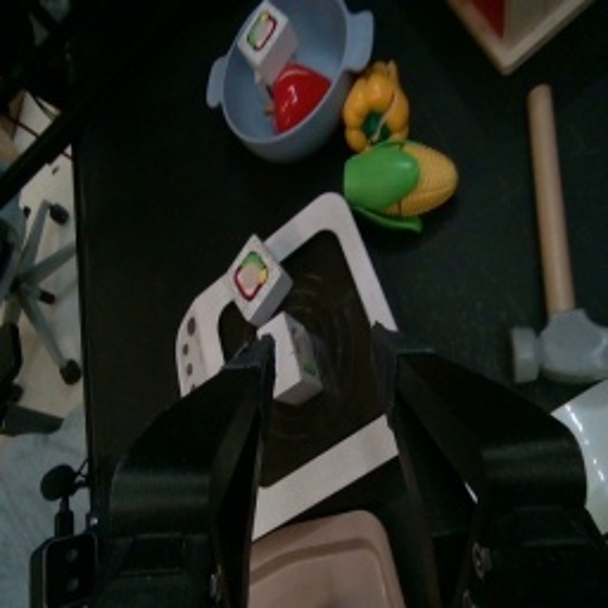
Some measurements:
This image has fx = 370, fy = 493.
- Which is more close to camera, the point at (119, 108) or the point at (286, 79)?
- The point at (286, 79).
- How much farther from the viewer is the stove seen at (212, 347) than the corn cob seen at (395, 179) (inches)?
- 1.8 inches.
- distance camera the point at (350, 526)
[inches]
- 9.8 inches.
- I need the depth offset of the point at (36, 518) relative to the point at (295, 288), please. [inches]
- 9.3 inches.
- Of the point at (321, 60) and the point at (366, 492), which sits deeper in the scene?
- The point at (321, 60).
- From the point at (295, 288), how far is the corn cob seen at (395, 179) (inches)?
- 3.6 inches.
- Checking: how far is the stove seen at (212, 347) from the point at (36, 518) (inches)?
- 16.6 inches.
